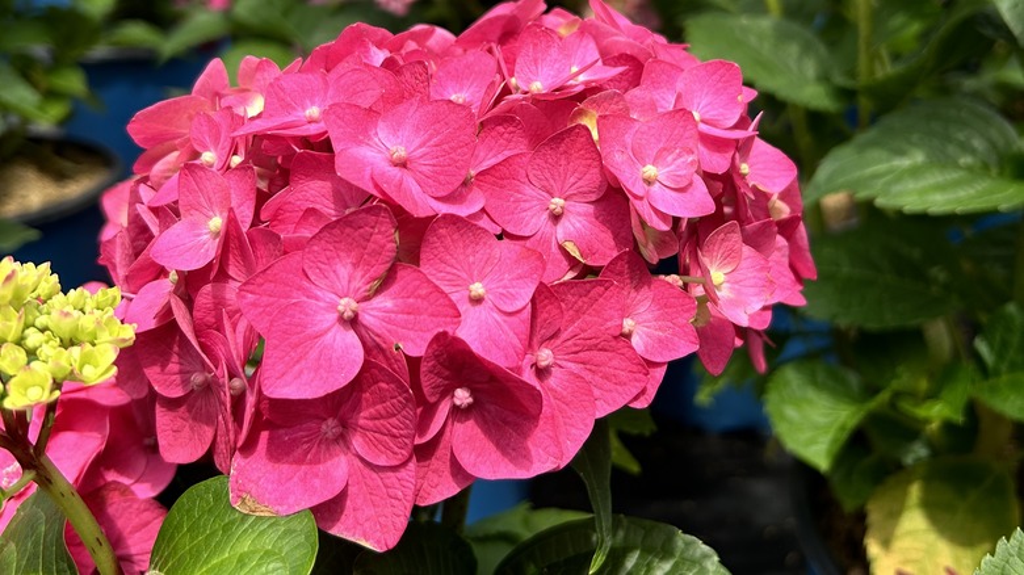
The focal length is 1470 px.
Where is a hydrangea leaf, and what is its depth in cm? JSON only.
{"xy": [926, 162], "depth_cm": 71.0}
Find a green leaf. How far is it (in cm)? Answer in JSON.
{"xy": [775, 63], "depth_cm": 77.5}
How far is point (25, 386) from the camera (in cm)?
50.5
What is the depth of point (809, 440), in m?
0.713
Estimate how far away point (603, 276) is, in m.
0.549
